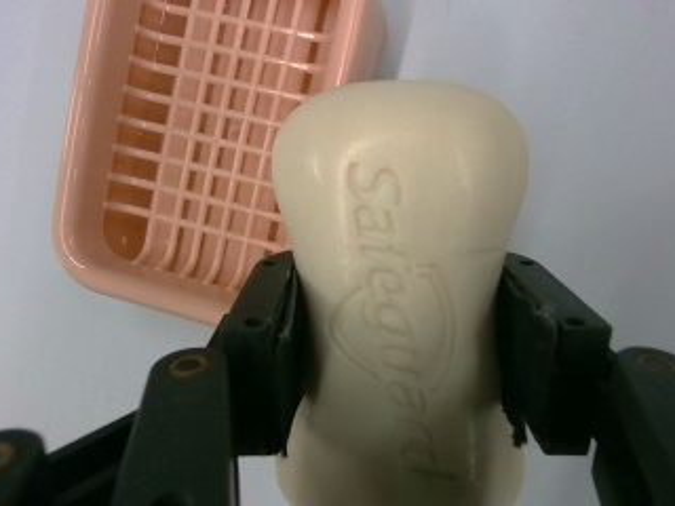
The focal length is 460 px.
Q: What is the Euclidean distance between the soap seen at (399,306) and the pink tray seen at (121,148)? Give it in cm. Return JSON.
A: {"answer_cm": 12.3}
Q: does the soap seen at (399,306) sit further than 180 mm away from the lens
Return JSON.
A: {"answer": false}
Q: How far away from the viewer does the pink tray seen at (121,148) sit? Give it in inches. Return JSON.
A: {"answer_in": 6.1}
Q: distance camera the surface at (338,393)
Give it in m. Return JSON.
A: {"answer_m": 0.081}
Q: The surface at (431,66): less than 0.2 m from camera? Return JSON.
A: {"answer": true}
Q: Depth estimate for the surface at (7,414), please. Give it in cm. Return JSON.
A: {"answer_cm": 19.7}
